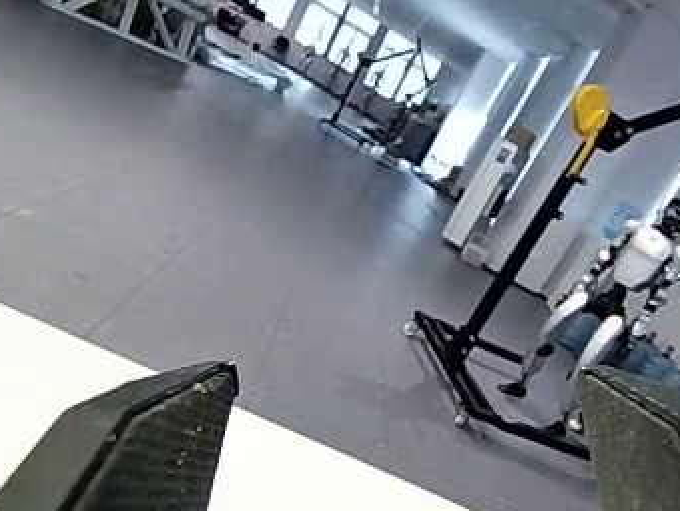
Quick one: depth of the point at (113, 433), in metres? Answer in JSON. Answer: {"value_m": 0.070}
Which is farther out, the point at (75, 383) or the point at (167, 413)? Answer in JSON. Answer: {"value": "point at (75, 383)"}
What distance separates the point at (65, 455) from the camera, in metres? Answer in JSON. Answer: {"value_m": 0.067}
